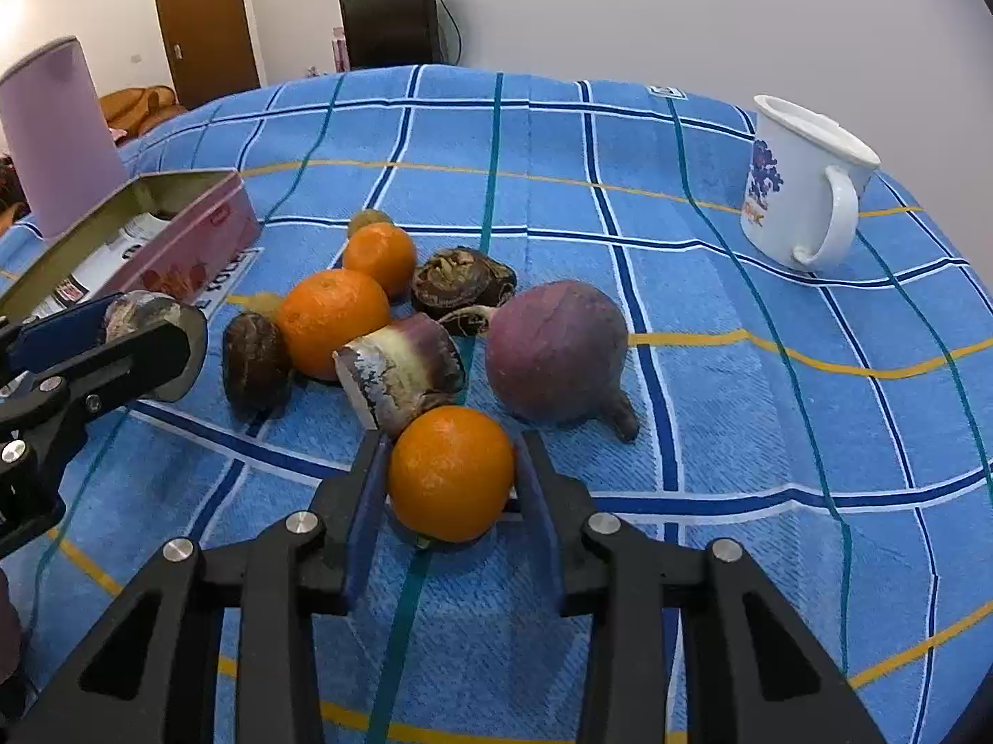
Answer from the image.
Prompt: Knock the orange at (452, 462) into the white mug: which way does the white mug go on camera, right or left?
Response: right

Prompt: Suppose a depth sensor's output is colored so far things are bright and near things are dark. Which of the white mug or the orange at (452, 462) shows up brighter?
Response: the white mug

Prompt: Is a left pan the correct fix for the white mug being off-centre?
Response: no

